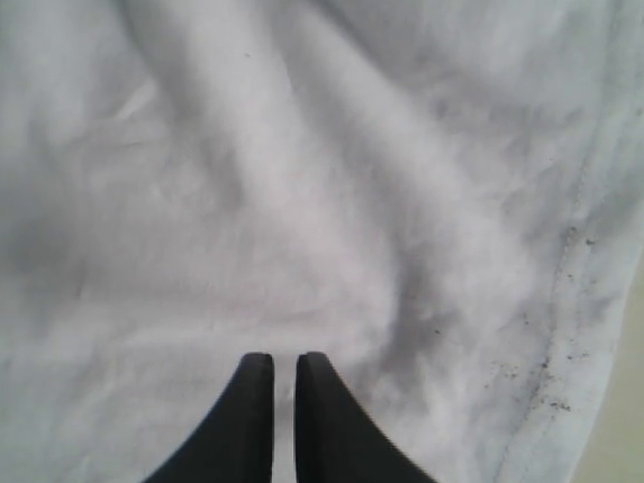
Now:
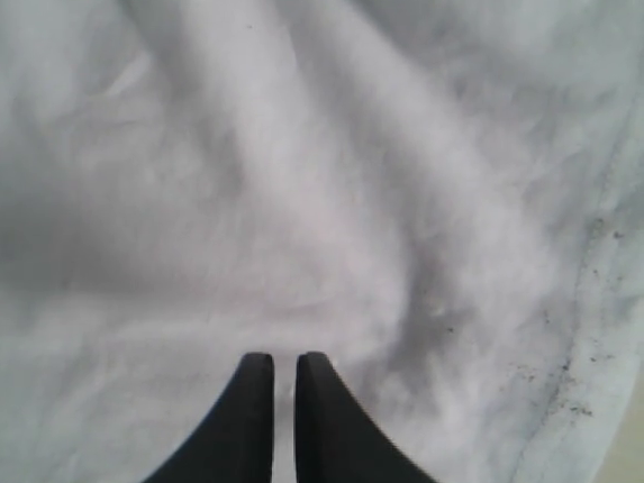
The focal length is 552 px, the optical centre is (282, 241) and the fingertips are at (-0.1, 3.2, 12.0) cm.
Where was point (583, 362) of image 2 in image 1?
[561, 360]
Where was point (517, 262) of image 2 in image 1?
[498, 268]
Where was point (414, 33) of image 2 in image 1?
[398, 60]
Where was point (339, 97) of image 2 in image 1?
[331, 118]
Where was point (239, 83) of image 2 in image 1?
[238, 107]
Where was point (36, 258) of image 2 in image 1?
[48, 272]
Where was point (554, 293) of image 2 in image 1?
[533, 297]
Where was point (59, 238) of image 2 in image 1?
[69, 252]
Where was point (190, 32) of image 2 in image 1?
[192, 60]
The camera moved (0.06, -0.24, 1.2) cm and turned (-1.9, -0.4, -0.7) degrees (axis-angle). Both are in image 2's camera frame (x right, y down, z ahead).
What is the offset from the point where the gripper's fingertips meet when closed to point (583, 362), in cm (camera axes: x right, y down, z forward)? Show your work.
In image 1: (561, 360)
Lens distortion: small
Without the rotation = (561, 360) rotated by (1.9, 0.4, 0.7) degrees = (563, 345)
Parallax in x = 563 − 583 = -20 px
Pixels from centre = 563 − 282 = 281 px
Depth = (focal length × move right − pixels from centre × move ahead) ÷ parallax = (552 × 0.06 − 281 × 1.2) ÷ (-20) = (33.12 − 337.2) ÷ (-20) = -304.08 ÷ (-20) = 15.2 cm
Right of the camera = (x − centre x) × depth ÷ focal length = (583 − 282) × 15.2 ÷ 552 = 8.3 cm
Down from the camera = (y − centre y) × depth ÷ focal length = (362 − 241) × 15.2 ÷ 552 = 3.3 cm
From the fingertips = (right, down, depth) − fingertips = (8.3, 3.3, 15.2) − (-0.1, 3.2, 12.0) = (8.4, 0.1, 3.2) cm
Between the fingers? no
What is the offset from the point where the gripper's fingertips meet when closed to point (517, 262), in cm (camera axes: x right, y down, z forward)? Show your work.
In image 1: (498, 268)
Lens distortion: small
Without the rotation = (498, 268) rotated by (1.9, 0.4, 0.7) degrees = (502, 252)
Parallax in x = 502 − 517 = -15 px
Pixels from centre = 502 − 282 = 220 px
Depth = (focal length × move right − pixels from centre × move ahead) ÷ parallax = (552 × 0.06 − 220 × 1.2) ÷ (-15) = (33.12 − 264) ÷ (-15) = -230.88 ÷ (-15) = 15.4 cm
Right of the camera = (x − centre x) × depth ÷ focal length = (517 − 282) × 15.4 ÷ 552 = 6.6 cm
Down from the camera = (y − centre y) × depth ÷ focal length = (262 − 241) × 15.4 ÷ 552 = 0.6 cm
From the fingertips = (right, down, depth) − fingertips = (6.6, 0.6, 15.4) − (-0.1, 3.2, 12.0) = (6.7, -2.6, 3.4) cm
Between the fingers? no
